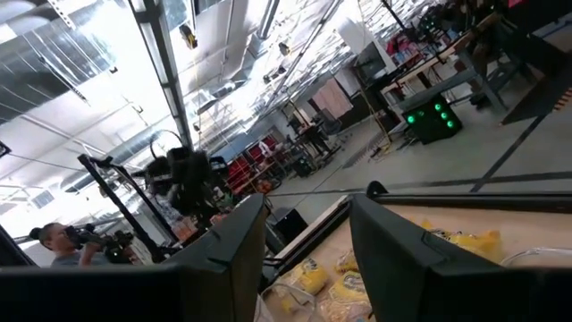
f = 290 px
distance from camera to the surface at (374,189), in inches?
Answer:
31.5 in
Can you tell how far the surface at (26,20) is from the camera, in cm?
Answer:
230.6 cm
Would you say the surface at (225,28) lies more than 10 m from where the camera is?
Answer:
No
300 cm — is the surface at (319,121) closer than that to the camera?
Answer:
No
